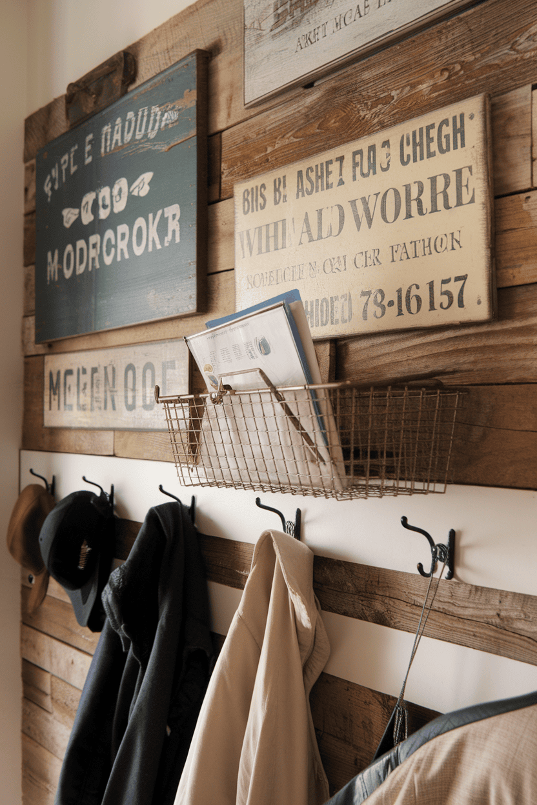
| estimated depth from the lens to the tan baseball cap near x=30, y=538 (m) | 1.582 |
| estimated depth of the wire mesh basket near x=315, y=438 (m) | 0.932 |
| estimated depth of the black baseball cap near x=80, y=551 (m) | 1.384 |
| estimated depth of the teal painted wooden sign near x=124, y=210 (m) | 1.409 |
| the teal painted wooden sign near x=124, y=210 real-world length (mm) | 518 |
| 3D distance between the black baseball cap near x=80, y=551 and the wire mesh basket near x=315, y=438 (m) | 0.618 |
